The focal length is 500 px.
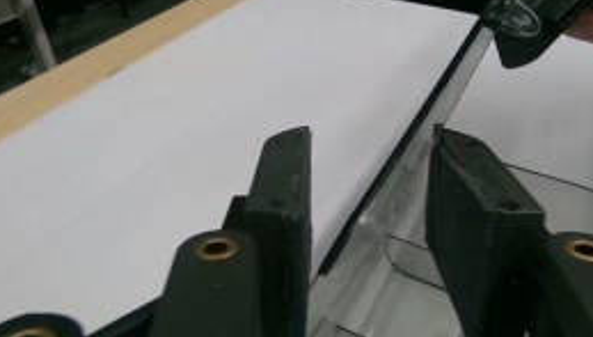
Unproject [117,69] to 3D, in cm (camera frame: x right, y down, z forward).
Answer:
(-17.4, -9.7, 49.4)

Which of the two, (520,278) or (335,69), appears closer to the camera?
(520,278)

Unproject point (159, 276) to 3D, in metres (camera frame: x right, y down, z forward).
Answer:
(-0.074, 0.058, 0.277)

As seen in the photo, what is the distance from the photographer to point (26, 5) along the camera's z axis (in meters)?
1.63

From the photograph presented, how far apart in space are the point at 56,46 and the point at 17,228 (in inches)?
76.57

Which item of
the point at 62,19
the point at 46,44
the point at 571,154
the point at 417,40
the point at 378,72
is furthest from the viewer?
the point at 62,19

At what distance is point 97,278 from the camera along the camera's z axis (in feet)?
0.92

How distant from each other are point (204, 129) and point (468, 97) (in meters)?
0.21

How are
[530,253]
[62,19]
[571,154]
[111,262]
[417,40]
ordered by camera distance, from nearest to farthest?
[530,253] → [111,262] → [571,154] → [417,40] → [62,19]

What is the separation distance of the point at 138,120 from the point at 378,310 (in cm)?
24.3

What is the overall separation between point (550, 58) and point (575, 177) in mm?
166

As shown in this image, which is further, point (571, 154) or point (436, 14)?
point (436, 14)

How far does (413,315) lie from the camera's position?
0.25m

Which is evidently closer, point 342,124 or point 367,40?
point 342,124

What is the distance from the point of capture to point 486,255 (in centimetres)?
6.9

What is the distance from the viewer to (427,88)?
16.17 inches

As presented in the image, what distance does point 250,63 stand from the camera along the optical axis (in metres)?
0.45

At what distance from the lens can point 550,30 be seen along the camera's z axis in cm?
19.9

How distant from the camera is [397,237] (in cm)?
28.0

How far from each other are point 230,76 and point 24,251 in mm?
214

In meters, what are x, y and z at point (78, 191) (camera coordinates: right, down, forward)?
(-0.141, 0.014, 0.334)

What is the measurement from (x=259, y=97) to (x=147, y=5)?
2.15m

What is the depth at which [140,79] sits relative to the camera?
0.44m
